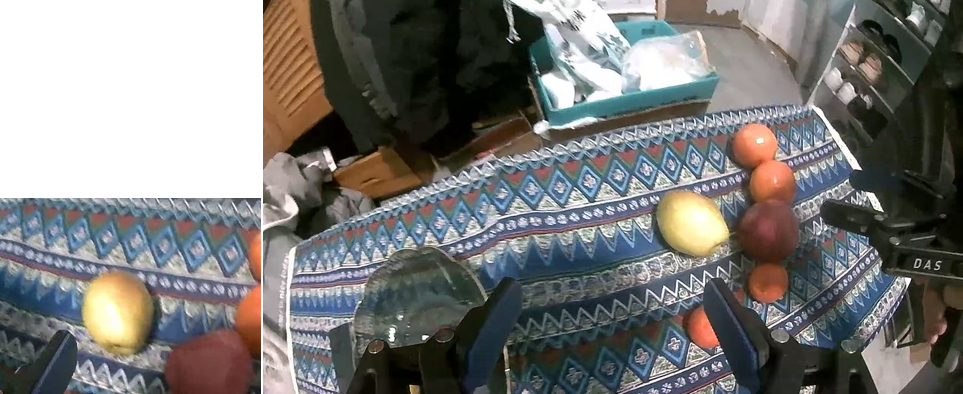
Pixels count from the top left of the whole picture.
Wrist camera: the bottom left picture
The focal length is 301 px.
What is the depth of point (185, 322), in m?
0.295
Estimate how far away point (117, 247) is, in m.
0.342
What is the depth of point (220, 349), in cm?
21.3
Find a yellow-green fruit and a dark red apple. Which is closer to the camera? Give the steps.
Yellow-green fruit: at (117, 311), depth ≈ 24.0 cm
Dark red apple: at (209, 371), depth ≈ 20.6 cm
Depths: 20.6 < 24.0
Closer: dark red apple
